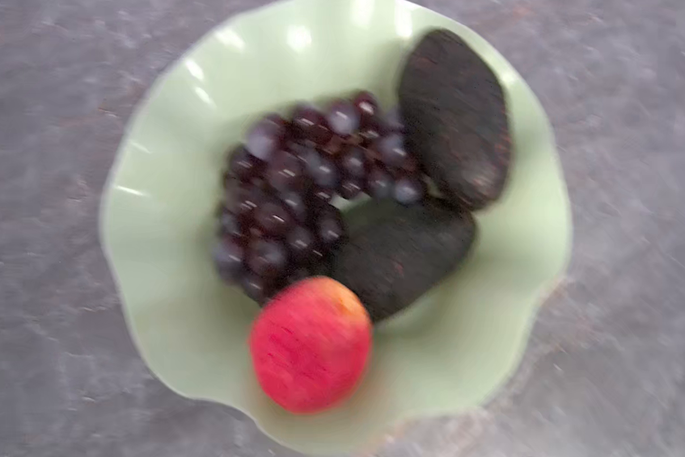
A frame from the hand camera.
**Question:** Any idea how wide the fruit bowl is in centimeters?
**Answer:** 21.5

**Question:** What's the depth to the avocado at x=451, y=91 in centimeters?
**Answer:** 17.9

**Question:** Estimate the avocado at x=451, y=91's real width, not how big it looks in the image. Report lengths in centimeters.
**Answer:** 5.0

